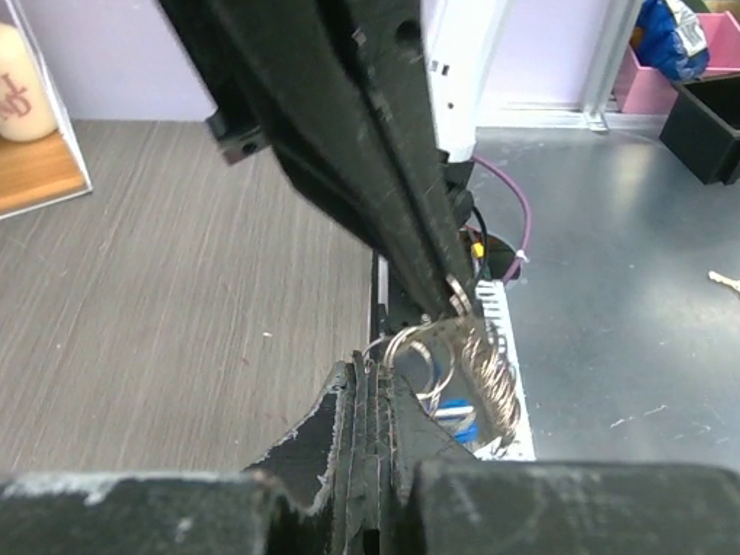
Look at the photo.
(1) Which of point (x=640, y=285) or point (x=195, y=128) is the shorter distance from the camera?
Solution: point (x=640, y=285)
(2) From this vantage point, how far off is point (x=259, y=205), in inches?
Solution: about 26.3 in
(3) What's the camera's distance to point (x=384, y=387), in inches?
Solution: about 4.7 in
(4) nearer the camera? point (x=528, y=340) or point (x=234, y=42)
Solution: point (x=234, y=42)
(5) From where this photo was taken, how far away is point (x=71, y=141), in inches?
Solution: about 26.7 in
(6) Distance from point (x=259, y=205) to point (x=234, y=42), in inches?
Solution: about 21.2 in
